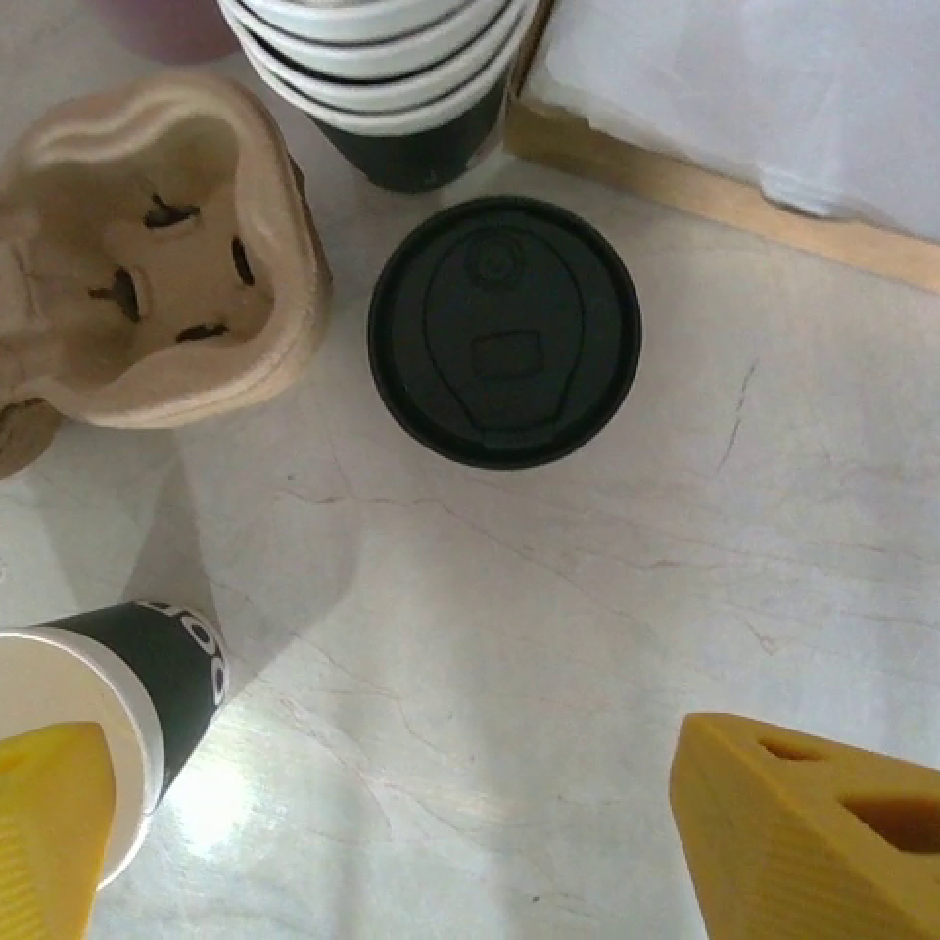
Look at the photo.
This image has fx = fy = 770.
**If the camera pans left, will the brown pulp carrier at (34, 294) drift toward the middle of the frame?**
yes

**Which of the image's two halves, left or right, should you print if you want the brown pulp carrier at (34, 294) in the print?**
left

